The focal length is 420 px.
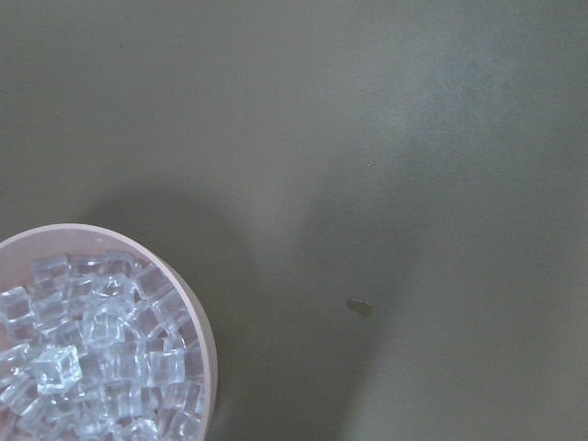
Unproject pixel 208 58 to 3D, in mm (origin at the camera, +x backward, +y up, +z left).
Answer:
(-388, 147, 80)

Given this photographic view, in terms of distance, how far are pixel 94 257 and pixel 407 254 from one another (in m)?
0.242

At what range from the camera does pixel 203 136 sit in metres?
0.377

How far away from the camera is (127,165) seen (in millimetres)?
383

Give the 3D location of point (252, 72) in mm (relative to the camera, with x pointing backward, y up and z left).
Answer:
(-380, 131, 38)

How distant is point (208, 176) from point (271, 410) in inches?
7.83

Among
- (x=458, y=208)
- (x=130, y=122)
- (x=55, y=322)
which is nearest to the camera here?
(x=55, y=322)

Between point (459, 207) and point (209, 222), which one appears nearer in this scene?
point (459, 207)

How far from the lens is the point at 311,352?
0.335m

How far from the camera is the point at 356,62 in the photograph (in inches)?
14.46

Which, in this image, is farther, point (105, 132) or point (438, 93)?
point (105, 132)

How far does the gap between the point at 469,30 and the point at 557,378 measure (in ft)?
0.928

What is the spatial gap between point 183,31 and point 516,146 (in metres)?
0.310

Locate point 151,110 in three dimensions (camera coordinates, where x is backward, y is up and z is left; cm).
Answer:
(-38.8, 9.9, 13.2)

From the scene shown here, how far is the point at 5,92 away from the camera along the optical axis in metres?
0.414

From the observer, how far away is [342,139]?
35.8cm

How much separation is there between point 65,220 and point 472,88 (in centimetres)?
37.1

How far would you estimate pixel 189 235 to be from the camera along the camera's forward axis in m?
0.364

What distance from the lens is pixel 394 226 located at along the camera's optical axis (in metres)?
0.341

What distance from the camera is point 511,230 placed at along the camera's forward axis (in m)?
0.328

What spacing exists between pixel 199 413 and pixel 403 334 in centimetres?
16.0

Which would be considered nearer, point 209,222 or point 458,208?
point 458,208

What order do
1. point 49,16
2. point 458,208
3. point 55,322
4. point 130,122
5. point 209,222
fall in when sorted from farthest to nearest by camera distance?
1. point 49,16
2. point 130,122
3. point 209,222
4. point 458,208
5. point 55,322
